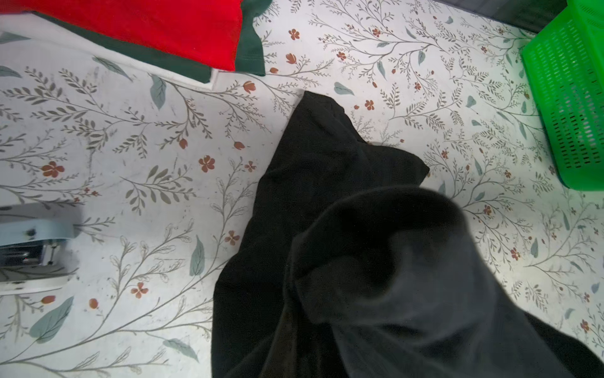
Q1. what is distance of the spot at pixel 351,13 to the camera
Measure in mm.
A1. 342 mm

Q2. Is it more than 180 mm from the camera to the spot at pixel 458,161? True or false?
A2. true

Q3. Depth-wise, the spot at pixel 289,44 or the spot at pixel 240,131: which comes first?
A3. the spot at pixel 240,131

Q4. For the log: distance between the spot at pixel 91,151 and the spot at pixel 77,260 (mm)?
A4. 92 mm

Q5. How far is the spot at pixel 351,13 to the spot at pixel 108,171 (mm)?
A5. 389 mm

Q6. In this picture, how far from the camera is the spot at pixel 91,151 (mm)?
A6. 201 mm

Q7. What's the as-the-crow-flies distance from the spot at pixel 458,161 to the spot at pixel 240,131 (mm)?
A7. 336 mm

